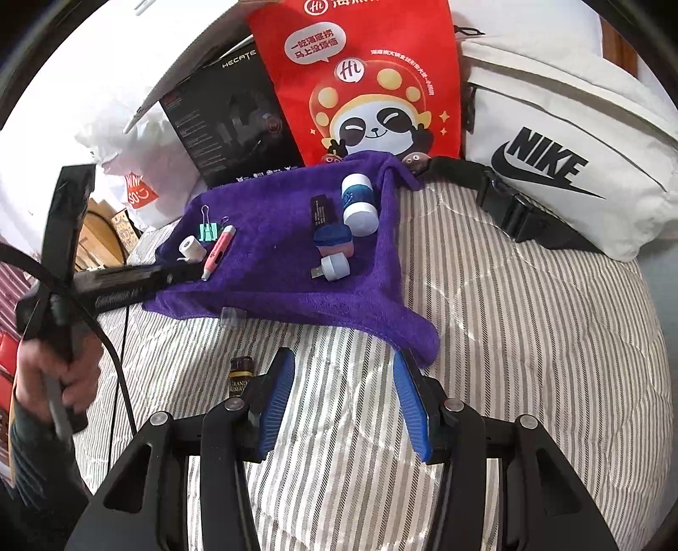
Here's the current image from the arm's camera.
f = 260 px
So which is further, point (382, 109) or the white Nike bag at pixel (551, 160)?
point (382, 109)
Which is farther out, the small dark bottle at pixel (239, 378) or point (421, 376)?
the small dark bottle at pixel (239, 378)
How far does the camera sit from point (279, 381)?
approximately 3.7 inches
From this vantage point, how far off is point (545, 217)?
approximately 7.7 inches
